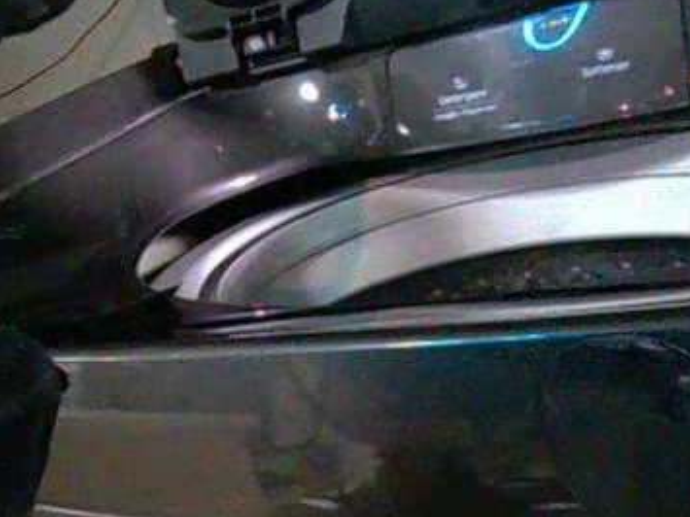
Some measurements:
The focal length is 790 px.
Of the two, the spot at (61,259) and the spot at (339,220), the one nearest the camera is the spot at (61,259).
From the lens, the spot at (628,467) is about 9 centimetres away.
From the camera's viewpoint, the closer of the spot at (481,152) and the spot at (490,346) is the spot at (490,346).
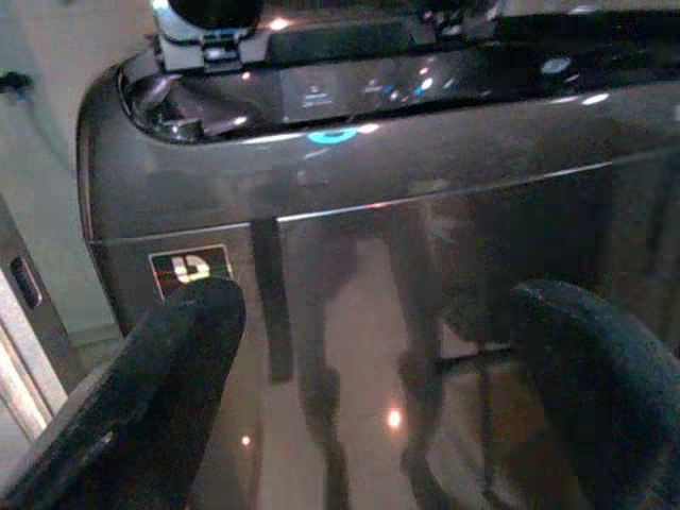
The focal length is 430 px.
Of the two, the spot at (197,308) and the spot at (494,177), the one nearest the camera is the spot at (197,308).
From the lens, the spot at (542,338) is about 9 centimetres away.
From the camera's viewpoint, the closer of the spot at (575,343) and the spot at (398,156) is the spot at (575,343).
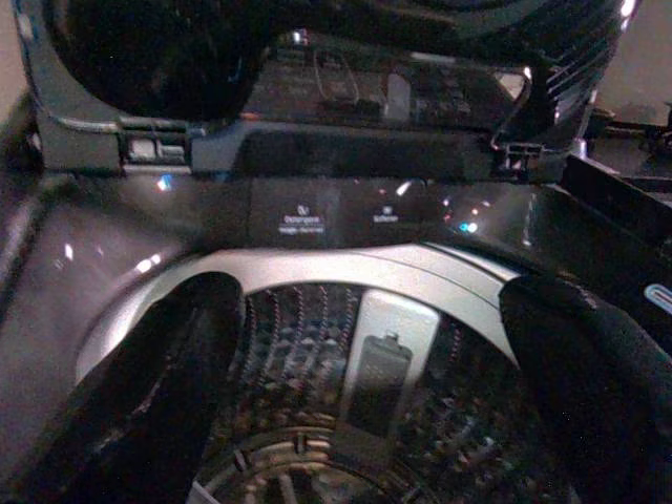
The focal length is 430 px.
Of the two, the spot at (589,95) and the spot at (270,141), the one nearest the camera is the spot at (270,141).
From the lens, the spot at (176,441) is about 7 centimetres away.
From the camera's viewpoint, the closer of the spot at (212,386) and the spot at (203,242) is the spot at (212,386).
